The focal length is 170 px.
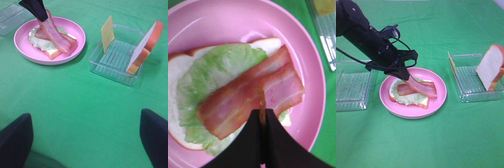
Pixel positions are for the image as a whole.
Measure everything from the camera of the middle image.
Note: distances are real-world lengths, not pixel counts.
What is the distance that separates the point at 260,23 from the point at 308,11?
9.0 centimetres

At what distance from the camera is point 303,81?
22.8cm

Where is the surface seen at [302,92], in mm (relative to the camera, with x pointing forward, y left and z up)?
(199, -59, -10)

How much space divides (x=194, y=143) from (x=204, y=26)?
111mm

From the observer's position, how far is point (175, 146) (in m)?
0.17

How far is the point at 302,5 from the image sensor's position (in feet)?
0.77

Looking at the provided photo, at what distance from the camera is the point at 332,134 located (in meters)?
0.27

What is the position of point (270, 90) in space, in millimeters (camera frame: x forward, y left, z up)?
(177, -19, -7)

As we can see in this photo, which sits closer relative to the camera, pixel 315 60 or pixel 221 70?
pixel 221 70

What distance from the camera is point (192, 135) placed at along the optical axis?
161mm

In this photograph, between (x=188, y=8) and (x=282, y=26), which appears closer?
(x=188, y=8)

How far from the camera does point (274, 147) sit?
74 millimetres

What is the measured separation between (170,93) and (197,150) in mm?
59

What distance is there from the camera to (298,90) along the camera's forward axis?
0.643ft

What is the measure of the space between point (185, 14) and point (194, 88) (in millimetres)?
65

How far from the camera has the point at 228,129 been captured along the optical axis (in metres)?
0.17

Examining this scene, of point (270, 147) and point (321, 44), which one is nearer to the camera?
point (270, 147)
